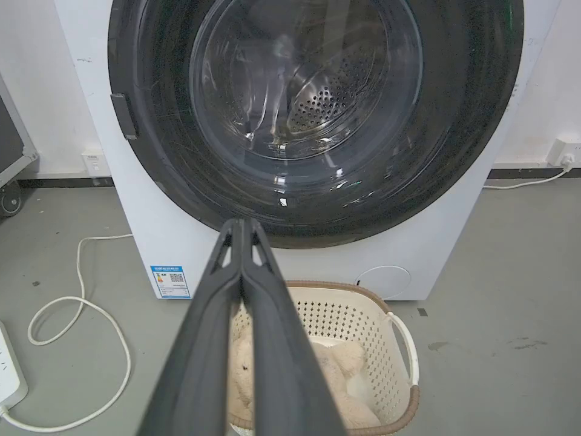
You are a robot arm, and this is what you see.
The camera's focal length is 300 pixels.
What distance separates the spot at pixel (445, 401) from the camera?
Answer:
56.4cm
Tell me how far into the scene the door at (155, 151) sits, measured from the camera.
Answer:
40.0cm
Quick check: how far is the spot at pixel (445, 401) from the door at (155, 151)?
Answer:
65.2cm
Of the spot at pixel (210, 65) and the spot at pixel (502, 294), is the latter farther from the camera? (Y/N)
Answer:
Y
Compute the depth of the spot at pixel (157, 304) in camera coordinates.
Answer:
67.7cm
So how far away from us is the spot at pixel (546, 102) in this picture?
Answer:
99.3cm
